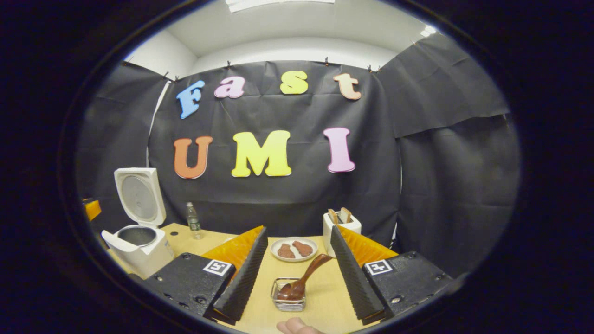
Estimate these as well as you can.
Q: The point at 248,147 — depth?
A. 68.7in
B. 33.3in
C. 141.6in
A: B
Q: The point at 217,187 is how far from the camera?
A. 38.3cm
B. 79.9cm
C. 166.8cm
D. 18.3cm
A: B
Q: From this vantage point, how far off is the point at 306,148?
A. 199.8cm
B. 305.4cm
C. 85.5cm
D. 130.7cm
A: C
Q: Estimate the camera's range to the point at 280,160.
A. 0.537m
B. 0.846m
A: B
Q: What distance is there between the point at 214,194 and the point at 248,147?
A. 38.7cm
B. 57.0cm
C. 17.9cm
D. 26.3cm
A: A
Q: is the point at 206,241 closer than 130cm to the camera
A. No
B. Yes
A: B
